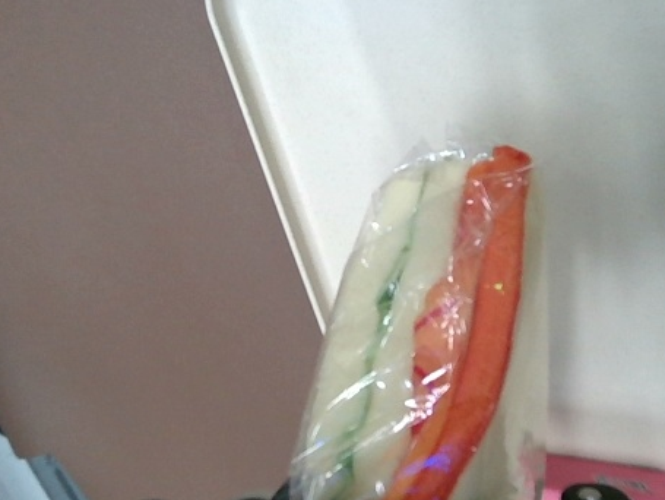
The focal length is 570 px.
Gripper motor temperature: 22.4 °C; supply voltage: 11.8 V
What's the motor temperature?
The gripper motor temperature is 22.4 °C.
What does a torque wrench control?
How tightly a fastener is turned.
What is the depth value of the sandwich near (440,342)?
I'd estimate 0.14m.
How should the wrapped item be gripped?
Gently, without squashing it.
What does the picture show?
It shows a close view of a plastic-wrapped sandwich with cream, green and orange-red layers against a white surface.
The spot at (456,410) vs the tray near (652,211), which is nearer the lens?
It's the spot at (456,410).
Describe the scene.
A sandwich in clear plastic wrap is in front of a white surface with a raised edge. A plain brown area fills the left side. Something pink is partly visible at the bottom right.
